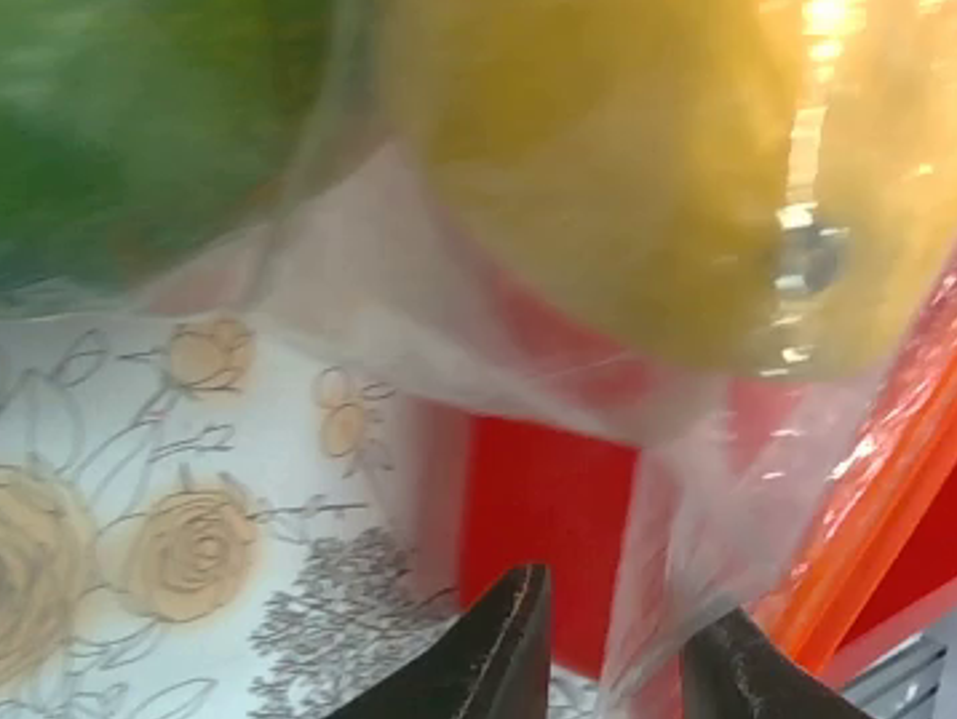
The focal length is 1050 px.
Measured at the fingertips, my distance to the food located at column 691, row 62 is 3.1 inches.
